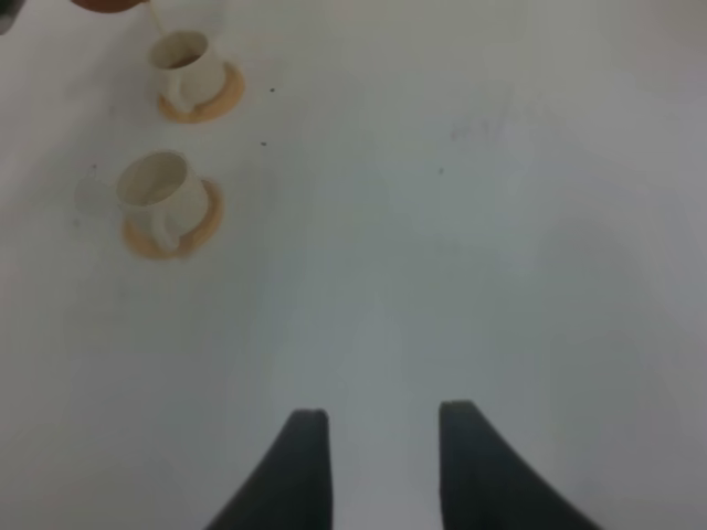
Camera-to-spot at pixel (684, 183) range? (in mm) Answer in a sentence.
Its depth is about 373 mm.
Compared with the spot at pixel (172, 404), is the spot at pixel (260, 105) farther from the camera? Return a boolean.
True
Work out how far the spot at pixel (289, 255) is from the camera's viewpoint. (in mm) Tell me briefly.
Roughly 393 mm.
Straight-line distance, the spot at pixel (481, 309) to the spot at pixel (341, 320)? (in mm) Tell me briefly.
Somewhere around 74 mm.
